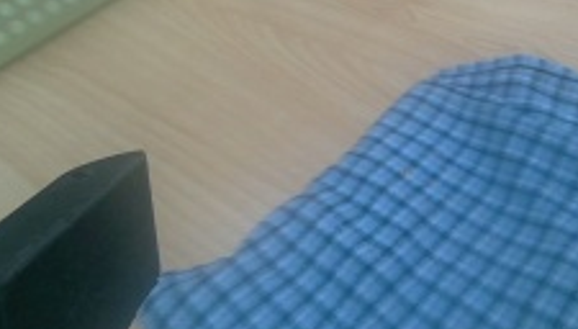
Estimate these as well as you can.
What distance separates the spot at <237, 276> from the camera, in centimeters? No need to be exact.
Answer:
21cm.
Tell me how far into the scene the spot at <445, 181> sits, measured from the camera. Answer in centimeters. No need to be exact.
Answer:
23cm.
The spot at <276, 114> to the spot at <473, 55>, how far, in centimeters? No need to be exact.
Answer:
12cm.
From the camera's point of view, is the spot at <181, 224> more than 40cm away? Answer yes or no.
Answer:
No.
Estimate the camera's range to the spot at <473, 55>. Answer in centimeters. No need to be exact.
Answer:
32cm.
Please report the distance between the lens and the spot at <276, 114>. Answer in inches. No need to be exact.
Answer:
13in.
